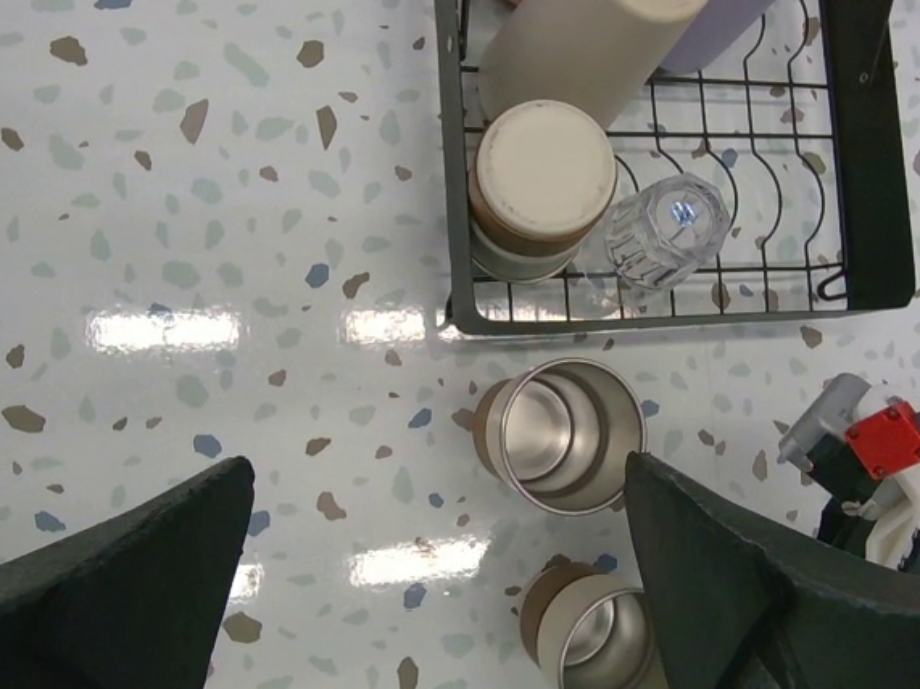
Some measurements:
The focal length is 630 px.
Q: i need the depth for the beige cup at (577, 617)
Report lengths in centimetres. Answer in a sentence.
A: The beige cup at (577, 617) appears at a camera distance of 30.7 cm.
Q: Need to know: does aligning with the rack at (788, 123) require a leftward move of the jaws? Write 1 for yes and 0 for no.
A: 0
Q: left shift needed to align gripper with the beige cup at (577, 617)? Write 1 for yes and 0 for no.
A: 0
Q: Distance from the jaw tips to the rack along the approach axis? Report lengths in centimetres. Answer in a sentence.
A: Measured along the approach axis, the fingertips are short of the rack by 34.6 cm.
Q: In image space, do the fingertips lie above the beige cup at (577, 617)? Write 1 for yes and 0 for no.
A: 1.
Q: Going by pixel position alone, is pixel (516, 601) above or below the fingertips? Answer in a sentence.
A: In the photo, pixel (516, 601) is below the fingertips.
